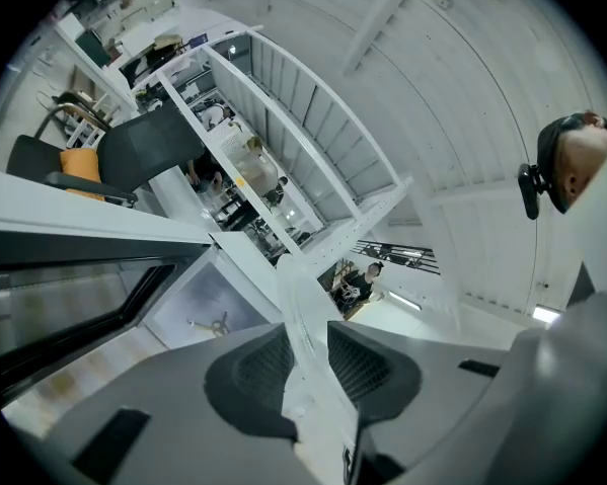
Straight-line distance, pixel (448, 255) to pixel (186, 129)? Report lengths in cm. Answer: 308.5 cm.
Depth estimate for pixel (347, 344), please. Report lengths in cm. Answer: 8.3 cm.
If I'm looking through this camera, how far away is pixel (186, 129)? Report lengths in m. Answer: 0.527 m.
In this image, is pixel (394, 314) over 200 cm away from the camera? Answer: Yes.
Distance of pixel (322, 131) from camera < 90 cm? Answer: No.
